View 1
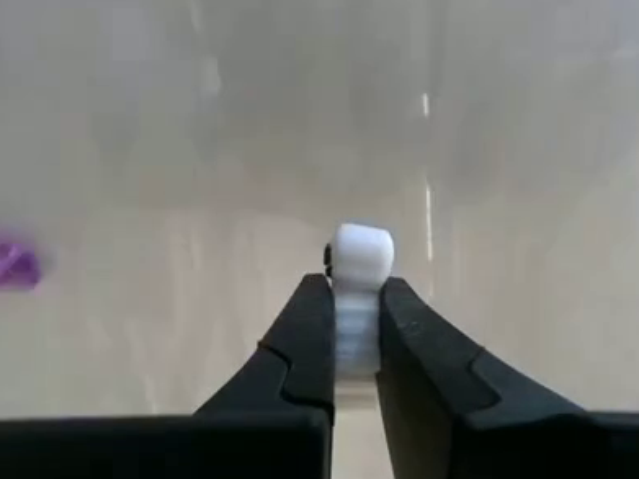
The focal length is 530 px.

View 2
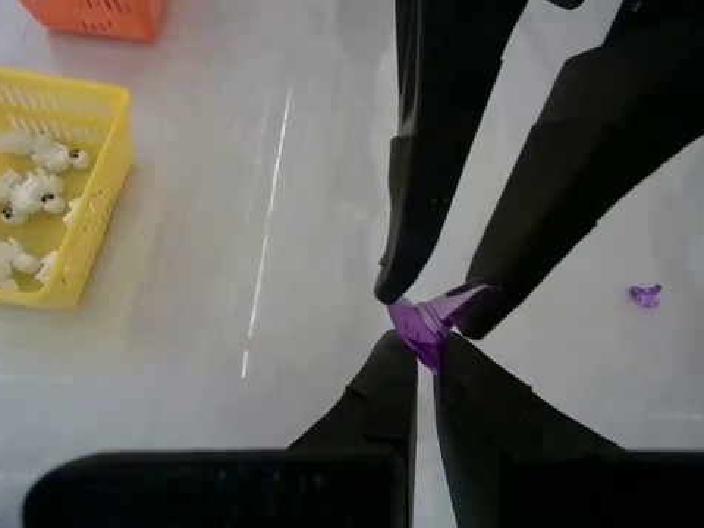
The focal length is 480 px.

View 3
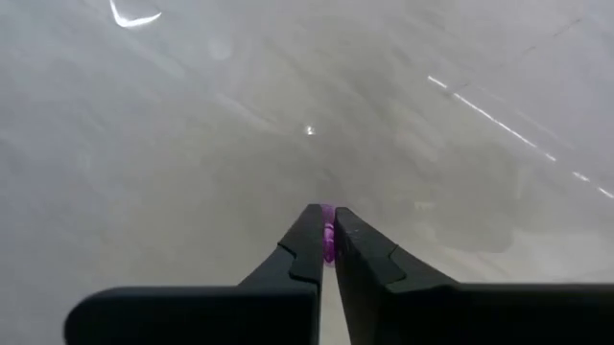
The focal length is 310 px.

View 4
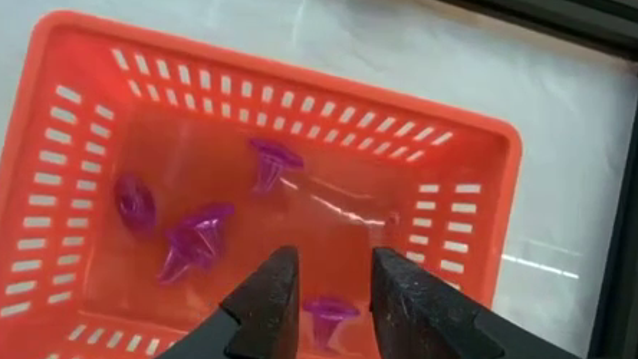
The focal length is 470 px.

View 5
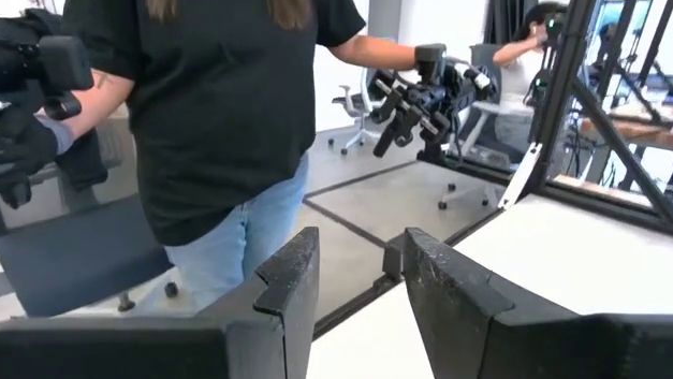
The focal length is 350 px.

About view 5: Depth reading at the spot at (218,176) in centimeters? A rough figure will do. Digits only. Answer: 68
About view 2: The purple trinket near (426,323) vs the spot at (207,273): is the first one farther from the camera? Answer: No.
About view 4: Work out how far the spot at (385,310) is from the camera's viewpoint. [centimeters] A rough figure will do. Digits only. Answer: 9
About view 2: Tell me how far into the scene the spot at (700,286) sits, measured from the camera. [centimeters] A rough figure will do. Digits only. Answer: 37
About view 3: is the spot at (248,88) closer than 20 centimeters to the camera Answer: Yes.
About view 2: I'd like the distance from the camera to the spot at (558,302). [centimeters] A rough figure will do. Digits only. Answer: 35
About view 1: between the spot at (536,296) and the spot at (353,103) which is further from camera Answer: spot at (536,296)
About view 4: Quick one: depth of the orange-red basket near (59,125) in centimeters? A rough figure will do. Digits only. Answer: 15
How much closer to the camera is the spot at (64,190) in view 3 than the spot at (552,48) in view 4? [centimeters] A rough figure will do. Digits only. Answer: 10
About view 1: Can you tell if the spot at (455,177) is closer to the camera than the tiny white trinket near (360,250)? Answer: No.
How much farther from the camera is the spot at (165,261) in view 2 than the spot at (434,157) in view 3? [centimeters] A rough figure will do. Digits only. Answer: 23
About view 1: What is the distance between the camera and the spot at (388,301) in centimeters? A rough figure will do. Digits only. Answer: 10
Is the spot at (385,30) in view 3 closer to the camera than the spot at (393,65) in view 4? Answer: Yes.
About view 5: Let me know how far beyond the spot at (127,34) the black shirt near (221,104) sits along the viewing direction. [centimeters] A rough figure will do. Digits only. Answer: 9
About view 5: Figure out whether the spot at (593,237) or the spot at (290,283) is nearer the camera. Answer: spot at (290,283)
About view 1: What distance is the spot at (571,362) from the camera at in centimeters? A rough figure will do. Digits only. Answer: 15
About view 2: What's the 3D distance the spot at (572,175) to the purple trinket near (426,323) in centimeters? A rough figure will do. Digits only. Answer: 4
